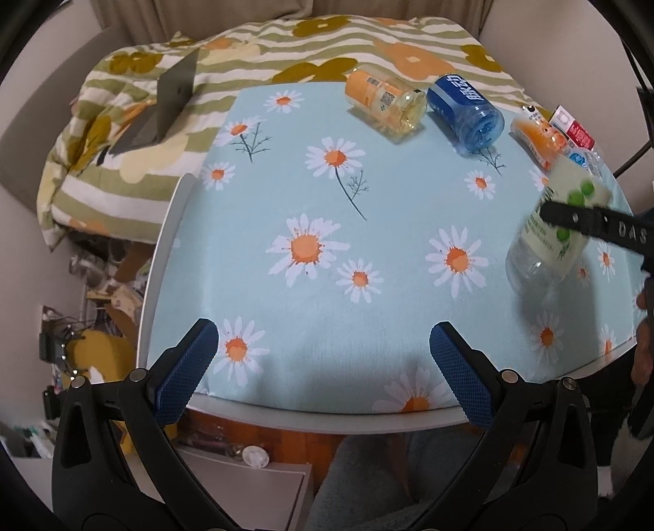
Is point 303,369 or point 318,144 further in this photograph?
point 318,144

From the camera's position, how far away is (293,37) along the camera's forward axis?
76.8 cm

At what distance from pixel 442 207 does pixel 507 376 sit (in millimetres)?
186

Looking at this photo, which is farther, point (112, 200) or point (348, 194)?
point (112, 200)

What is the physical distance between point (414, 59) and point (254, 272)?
2.932 ft

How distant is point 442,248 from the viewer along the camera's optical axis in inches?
8.06

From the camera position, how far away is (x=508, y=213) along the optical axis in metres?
0.216

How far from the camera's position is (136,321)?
0.667 metres

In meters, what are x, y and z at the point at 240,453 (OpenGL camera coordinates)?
(-0.315, -0.759, -0.671)

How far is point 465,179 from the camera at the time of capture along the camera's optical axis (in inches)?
9.17

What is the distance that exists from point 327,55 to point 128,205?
759 mm

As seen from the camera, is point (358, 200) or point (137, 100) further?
point (137, 100)

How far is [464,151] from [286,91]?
24.9cm

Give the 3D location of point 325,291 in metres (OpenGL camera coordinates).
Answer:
(0.000, -0.032, -0.195)

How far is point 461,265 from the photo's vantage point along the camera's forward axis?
198 millimetres

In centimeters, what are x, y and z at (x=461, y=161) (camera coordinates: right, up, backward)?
(15.4, 10.0, -24.2)

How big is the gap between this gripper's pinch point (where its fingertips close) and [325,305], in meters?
0.061

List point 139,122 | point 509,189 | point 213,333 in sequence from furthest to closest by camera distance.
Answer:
1. point 139,122
2. point 509,189
3. point 213,333

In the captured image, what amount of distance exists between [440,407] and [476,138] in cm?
27.2

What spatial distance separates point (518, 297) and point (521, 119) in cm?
24.2

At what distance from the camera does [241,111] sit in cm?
28.8

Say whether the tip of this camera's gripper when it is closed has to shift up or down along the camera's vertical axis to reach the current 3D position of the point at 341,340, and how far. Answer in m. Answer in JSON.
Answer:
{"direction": "down", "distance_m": 0.032}

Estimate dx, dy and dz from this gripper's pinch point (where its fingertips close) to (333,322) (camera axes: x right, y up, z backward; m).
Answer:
(0.006, -0.020, -0.055)

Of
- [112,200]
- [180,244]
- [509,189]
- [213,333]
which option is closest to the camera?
[213,333]

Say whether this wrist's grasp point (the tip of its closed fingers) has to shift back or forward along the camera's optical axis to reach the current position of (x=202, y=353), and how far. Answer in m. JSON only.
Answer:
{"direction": "back", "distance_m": 0.040}

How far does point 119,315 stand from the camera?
0.662 m

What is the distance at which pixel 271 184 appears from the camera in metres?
0.237
